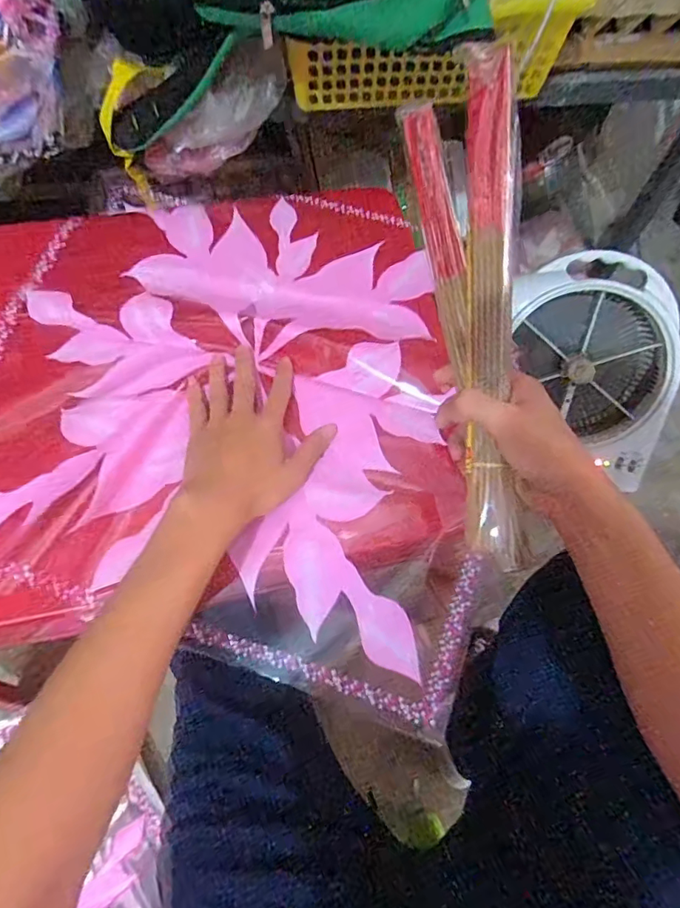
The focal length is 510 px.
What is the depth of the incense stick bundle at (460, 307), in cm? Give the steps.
Endpoints: (470, 47), (508, 571)
Real size ≈ 40.6 cm
Size in pixels = √((508 − 470)² + (571 − 47)²) = 525 px
Depth = focal length × real size ÷ size in pixels = 510 × 40.6 ÷ 525 = 39.4 cm
